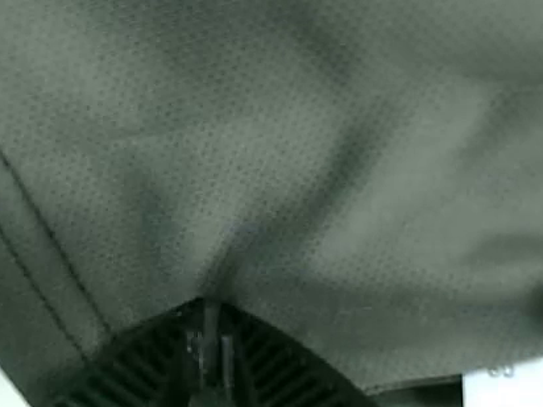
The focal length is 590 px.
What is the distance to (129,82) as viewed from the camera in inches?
4.06

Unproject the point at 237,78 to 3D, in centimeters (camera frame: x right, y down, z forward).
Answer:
(-0.6, -2.2, 10.5)

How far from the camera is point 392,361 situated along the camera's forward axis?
0.425 feet

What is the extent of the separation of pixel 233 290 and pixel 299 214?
0.02 metres

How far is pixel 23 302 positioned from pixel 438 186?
0.279ft

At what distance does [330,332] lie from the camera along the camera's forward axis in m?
0.13

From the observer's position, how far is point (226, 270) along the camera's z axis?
120 mm

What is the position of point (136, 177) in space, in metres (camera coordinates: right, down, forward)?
(-0.025, -0.005, 0.109)

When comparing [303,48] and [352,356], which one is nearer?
[303,48]

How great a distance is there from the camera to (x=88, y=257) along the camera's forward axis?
0.371 ft

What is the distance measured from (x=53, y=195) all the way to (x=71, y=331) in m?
0.03

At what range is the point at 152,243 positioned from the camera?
11.5cm

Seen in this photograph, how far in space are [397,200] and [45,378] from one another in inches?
3.17

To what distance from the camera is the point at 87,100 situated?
103mm

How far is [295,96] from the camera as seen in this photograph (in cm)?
10.8

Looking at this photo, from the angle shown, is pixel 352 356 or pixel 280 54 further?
pixel 352 356

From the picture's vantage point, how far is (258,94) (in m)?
0.11

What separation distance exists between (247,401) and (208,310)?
0.087ft

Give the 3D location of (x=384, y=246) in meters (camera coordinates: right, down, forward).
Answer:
(0.023, 0.009, 0.121)
